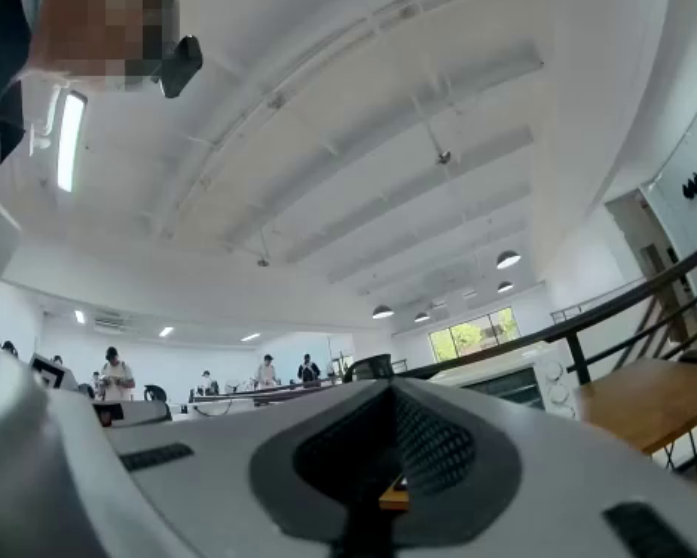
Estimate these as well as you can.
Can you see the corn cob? nope
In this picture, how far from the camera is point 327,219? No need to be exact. 3.9 m
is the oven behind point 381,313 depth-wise nope
